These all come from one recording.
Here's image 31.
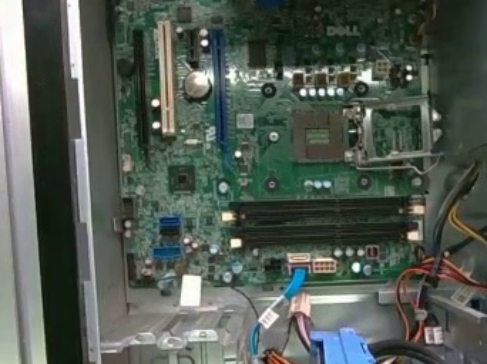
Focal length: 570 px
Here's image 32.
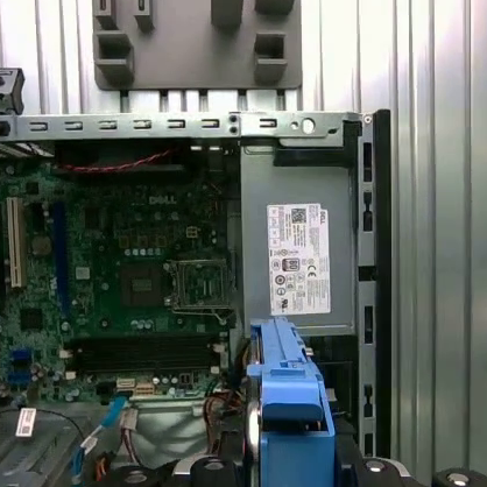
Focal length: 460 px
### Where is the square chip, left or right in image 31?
right

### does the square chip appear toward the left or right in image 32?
left

